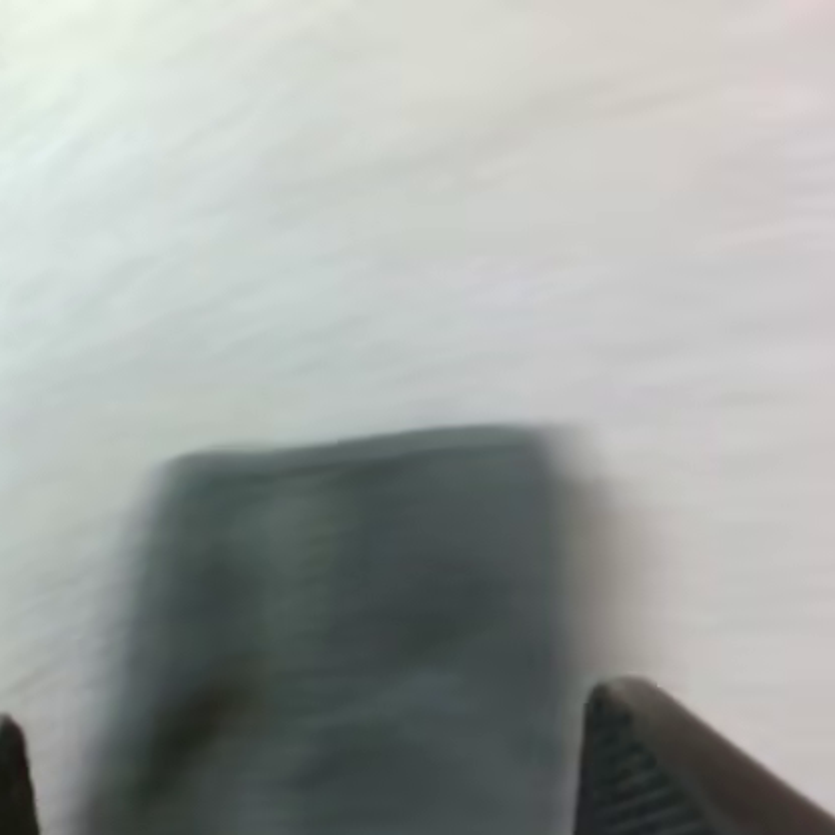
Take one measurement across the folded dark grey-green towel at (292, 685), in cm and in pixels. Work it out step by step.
Physical size ≈ 14.2 cm
Opposite edges: (118, 685), (568, 685)
Size in the image = 568 - 118 = 450 px
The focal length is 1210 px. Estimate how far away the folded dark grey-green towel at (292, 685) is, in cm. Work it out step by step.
Depth = focal length * physical size / size in the image = 1210 * 14.2 / 450 = 38.2 cm
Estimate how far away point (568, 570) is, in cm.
37.6
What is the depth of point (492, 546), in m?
0.383
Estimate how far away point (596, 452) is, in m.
0.383
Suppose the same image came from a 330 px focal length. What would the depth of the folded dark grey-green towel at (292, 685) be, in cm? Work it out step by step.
Depth = focal length * physical size / size in the image = 330 * 14.2 / 450 = 10.4 cm
